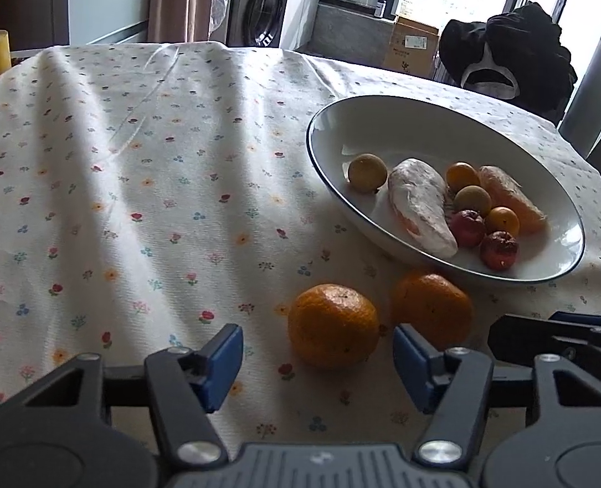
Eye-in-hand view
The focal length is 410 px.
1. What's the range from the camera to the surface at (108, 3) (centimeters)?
82.4
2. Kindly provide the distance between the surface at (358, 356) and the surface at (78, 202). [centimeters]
18.0
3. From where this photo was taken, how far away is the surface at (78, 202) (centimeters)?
22.0
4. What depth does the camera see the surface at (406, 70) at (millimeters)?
2275
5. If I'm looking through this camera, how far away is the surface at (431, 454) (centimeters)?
5.8
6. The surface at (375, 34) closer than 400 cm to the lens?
Yes.
